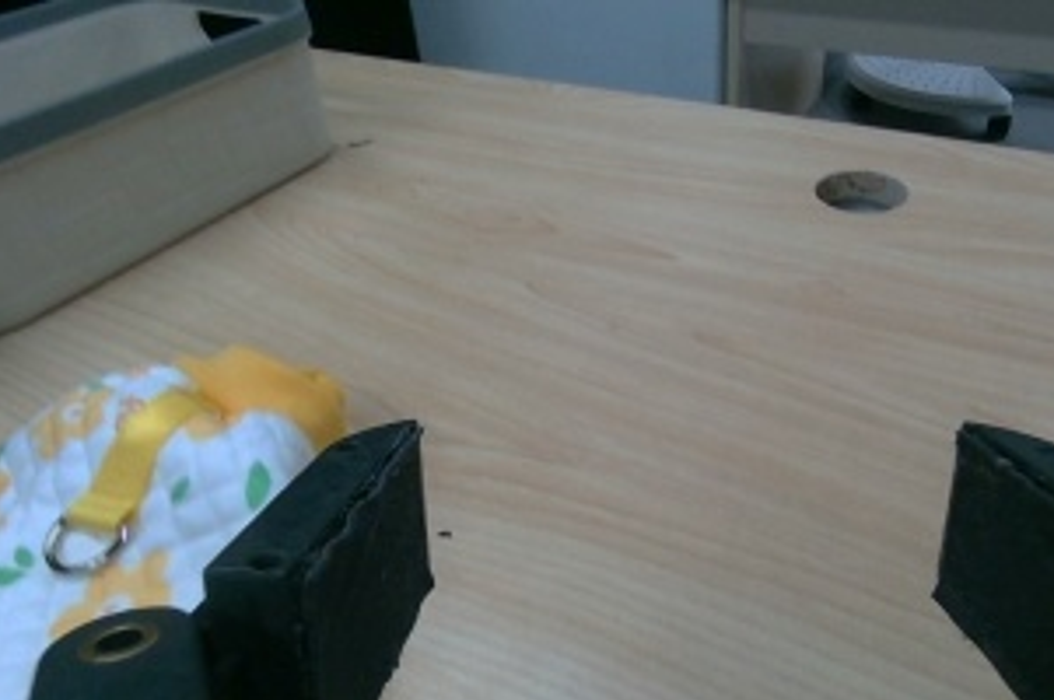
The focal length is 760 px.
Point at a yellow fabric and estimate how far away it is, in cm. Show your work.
Pixel: (246, 379)
Opposite edges: (178, 362), (344, 420)
Span in pixels = √((344 - 178)² + (420 - 362)²) = 176 px
True span ≈ 5.7 cm
Distance = focal length · true span / span in pixels = 760 · 5.7 / 176 = 24.6 cm
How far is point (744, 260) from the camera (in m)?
0.372
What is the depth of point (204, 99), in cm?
40.7
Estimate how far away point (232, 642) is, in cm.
6.5
